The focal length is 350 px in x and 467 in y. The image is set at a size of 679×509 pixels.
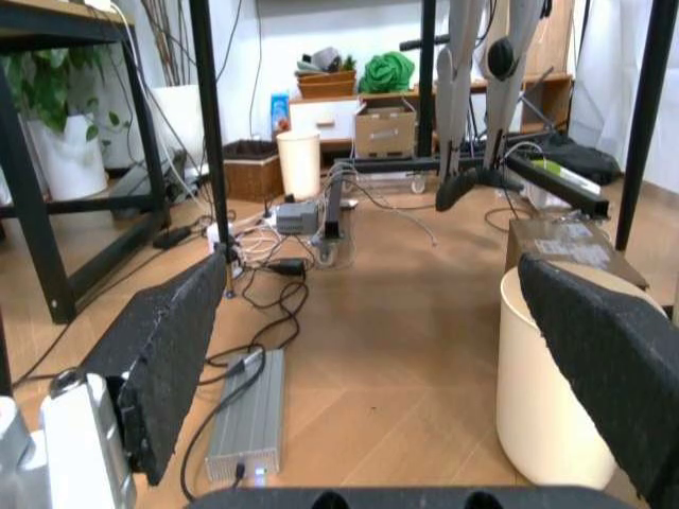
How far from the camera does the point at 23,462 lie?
2.40 inches

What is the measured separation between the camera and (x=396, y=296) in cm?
111.8

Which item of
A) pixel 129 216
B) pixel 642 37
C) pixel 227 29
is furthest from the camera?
pixel 227 29

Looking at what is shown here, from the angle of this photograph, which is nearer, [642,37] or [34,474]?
[34,474]

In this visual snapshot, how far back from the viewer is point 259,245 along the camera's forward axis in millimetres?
1495

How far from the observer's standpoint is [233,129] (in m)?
2.627

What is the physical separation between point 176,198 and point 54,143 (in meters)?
0.908

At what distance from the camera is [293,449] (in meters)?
0.699

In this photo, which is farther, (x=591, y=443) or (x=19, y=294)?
(x=19, y=294)

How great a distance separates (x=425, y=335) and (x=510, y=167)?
119.6 cm

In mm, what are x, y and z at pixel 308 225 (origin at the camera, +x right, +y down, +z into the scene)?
(-134, -109, 1557)

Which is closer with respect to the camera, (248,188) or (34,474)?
(34,474)

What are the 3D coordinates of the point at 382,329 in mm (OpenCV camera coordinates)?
(128, 154, 988)

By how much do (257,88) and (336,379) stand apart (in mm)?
2141

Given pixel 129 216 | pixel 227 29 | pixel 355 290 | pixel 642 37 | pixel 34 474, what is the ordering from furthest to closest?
pixel 227 29, pixel 129 216, pixel 642 37, pixel 355 290, pixel 34 474

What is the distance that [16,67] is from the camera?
77.79 inches

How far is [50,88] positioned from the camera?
2.038 meters

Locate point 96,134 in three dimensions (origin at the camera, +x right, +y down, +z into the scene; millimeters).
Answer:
(-1625, -622, 2287)

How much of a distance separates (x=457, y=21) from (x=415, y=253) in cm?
61.4

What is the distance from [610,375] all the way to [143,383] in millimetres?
111

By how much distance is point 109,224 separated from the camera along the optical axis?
1.880 meters

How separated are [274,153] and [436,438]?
1.561 metres

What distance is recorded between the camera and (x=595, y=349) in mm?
90
